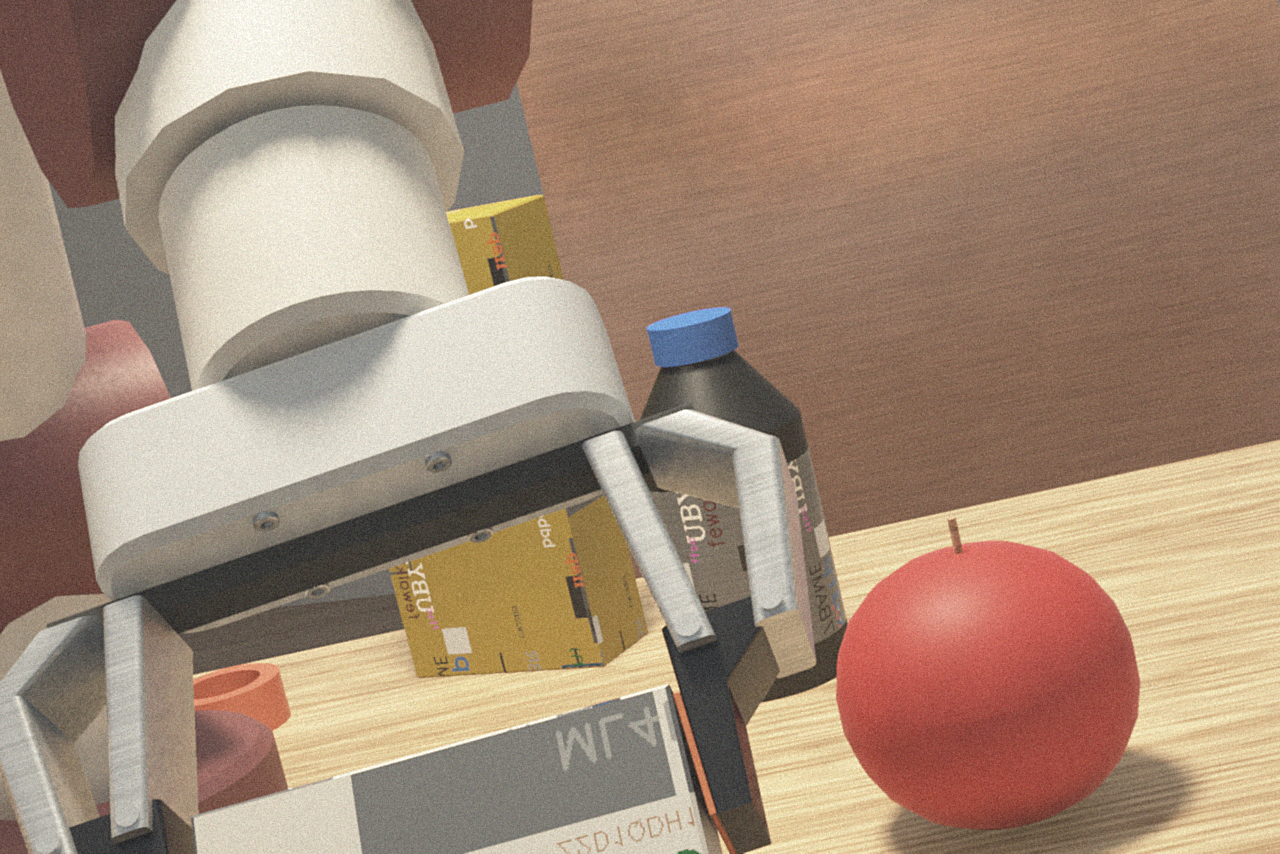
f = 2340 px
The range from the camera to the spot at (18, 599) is seven hundred twenty-two millimetres.
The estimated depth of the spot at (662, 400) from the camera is eight hundred six millimetres.
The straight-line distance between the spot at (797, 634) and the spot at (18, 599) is three hundred seventy-eight millimetres.
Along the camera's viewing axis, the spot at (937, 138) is one thousand eight hundred ninety-two millimetres out.
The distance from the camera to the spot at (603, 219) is one thousand nine hundred thirteen millimetres.
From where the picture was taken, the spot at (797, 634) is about four hundred fifteen millimetres away.
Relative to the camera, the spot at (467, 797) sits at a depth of four hundred one millimetres.
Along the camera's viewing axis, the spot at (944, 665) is six hundred eighteen millimetres out.
